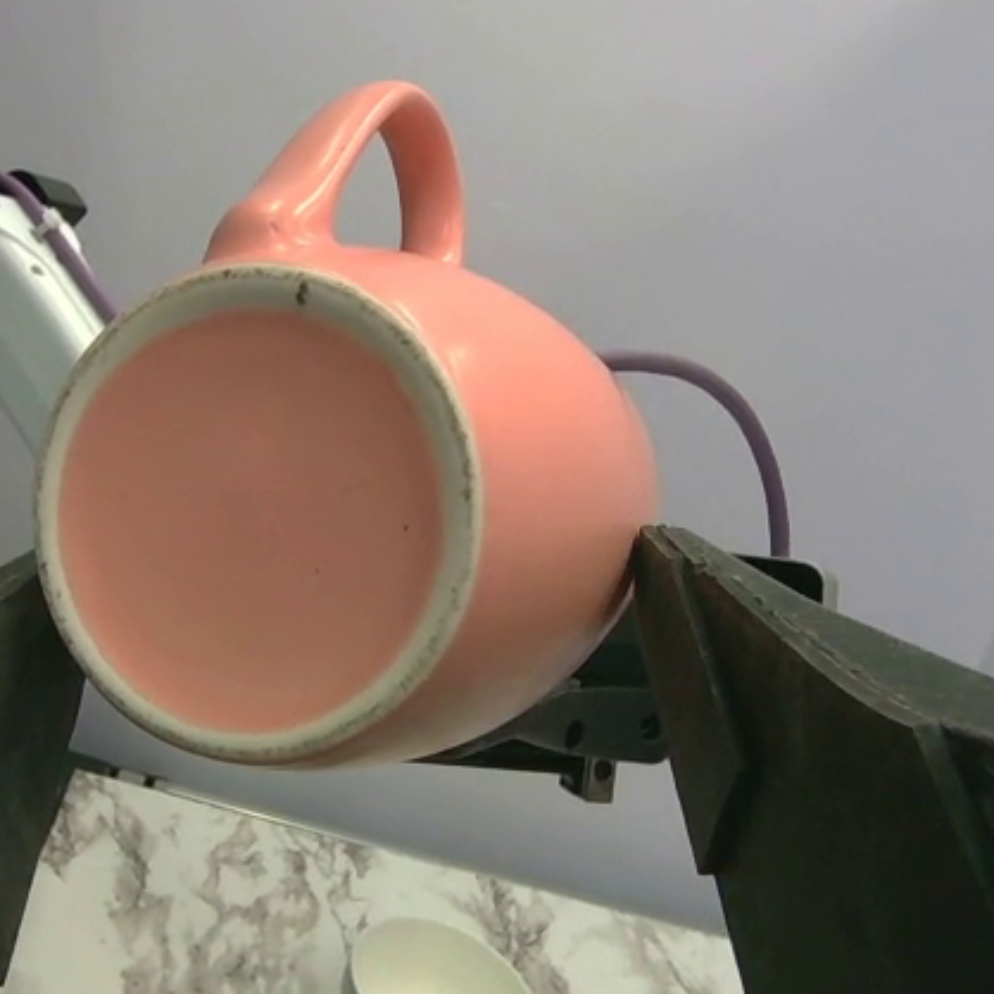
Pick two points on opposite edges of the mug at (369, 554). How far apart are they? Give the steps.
Real size ≈ 6.8 cm
Edges: (187, 277), (485, 730)
Size in pixels = √((485 - 187)² + (730 - 277)²) = 542 px
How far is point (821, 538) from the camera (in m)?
0.79
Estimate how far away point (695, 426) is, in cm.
76.1
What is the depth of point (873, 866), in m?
0.08
